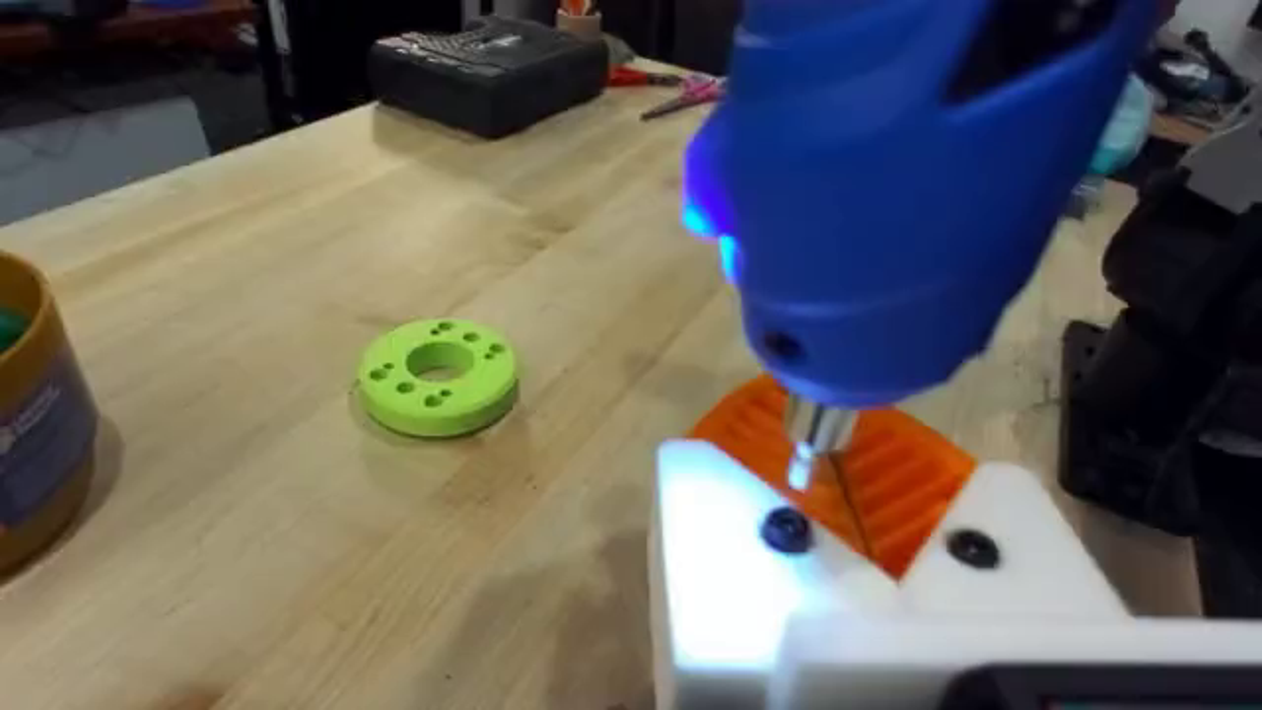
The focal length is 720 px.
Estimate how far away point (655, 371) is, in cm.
45.5
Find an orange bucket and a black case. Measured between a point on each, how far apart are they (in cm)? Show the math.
Orange bucket: at (30, 425), depth: about 27.9 cm
Black case: at (490, 71), depth: about 70.0 cm
Gap across the image: about 32.3 cm
Depth gap = 70.0 - 27.9 = 42.1 cm
Straight-line distance = sqrt(gap across the image^2 + depth gap^2) = sqrt(32.3^2 + 42.1^2) = 53.1 cm
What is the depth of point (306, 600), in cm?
30.6
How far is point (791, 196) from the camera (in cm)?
10.9
